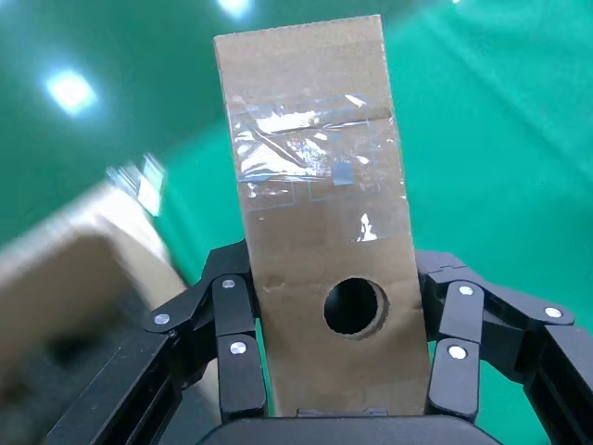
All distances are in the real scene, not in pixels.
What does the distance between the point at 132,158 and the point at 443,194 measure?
43.2 centimetres

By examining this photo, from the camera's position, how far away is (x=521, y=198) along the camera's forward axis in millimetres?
556

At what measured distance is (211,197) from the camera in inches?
21.61

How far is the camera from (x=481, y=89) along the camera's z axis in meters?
0.600

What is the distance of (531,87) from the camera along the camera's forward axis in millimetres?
604

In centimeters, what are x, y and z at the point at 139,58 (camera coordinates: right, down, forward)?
(-23.1, -24.0, 59.0)

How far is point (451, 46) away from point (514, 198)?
250 millimetres

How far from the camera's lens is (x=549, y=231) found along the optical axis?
1.778 ft

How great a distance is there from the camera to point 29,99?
56.9cm

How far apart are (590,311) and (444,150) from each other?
27.8cm

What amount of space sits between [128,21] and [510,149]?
23.31 inches

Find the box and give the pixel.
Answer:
(316,195)

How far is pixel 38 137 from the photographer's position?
0.557 m

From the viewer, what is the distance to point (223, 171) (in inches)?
21.93

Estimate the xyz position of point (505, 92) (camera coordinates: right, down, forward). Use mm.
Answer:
(310, -193, 600)
